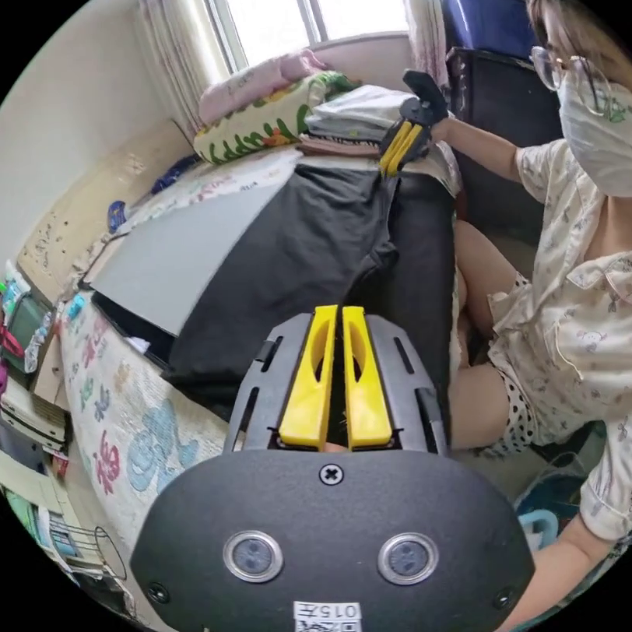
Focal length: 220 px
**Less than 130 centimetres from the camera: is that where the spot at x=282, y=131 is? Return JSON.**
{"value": false}

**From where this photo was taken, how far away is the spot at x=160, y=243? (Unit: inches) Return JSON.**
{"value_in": 47.9}

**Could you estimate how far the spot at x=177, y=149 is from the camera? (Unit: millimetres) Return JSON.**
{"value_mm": 3044}

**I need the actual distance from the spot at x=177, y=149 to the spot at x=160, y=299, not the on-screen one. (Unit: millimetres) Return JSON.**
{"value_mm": 4360}

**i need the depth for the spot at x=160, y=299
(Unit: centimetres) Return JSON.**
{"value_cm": 82.3}

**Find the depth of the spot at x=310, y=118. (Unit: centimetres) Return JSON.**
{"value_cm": 110.6}

